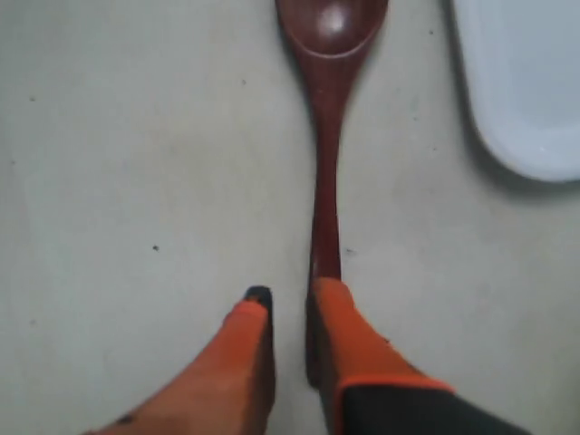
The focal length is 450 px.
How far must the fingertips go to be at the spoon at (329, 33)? I'd put it at 10.6 centimetres.
